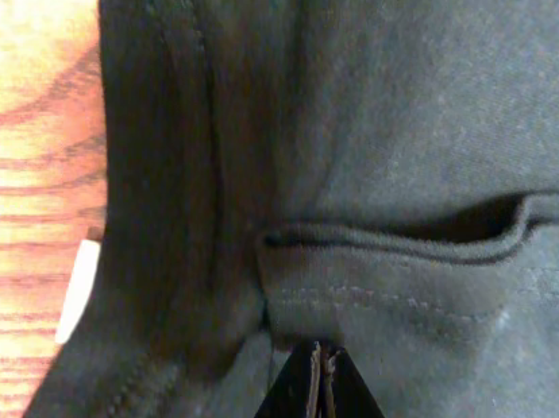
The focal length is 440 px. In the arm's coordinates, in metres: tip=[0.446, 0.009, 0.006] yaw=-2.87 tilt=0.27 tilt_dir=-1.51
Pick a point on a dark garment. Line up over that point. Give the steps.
Dark garment: at (432, 146)
Going straight down, the gripper lands at: (317, 339)
Gap right in the picture ≈ 0.025 m
Gap up in the picture ≈ 0.047 m
Picture right, in the arm's axes = (cos(yaw), sin(yaw)) = (cos(-2.87), sin(-2.87)) = (-0.963, -0.268)
Picture up, in the arm's axes = (-sin(yaw), cos(yaw)) = (0.268, -0.963)
Move = gap right × picture right + gap up × picture up = 0.025 × (-0.963, -0.268) + 0.047 × (0.268, -0.963) = (-0.011, -0.052) m
New position = tip + move = (0.446, 0.009) + (-0.011, -0.052) = (0.435, -0.043) m
Length of the move = √((-0.011)² + (-0.052)²) = 0.053 m
Lined up already (within 0.02 m)? 0.053 ≥ 0.02, so no
